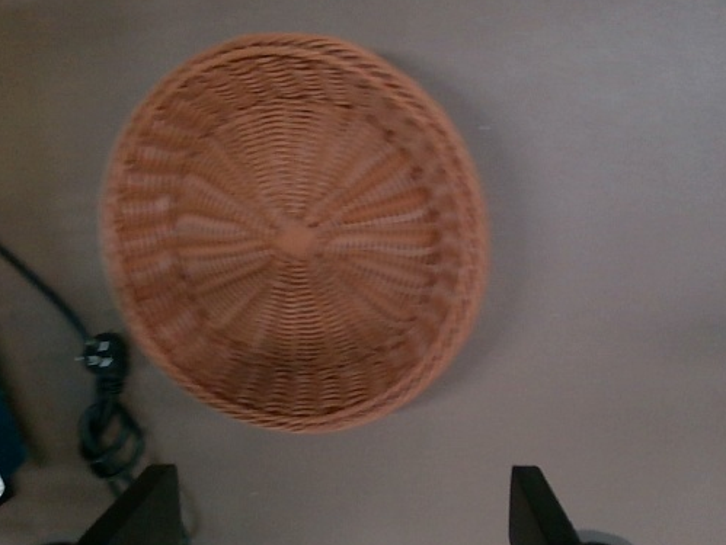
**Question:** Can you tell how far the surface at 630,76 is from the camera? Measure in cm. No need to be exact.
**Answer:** Around 40 cm.

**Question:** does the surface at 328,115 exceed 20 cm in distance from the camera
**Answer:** Yes

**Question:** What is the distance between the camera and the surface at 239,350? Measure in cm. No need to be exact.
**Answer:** The camera is 49 cm from the surface at 239,350.

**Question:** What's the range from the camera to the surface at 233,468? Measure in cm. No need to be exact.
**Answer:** Close to 53 cm.

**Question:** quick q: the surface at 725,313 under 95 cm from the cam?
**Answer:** Yes

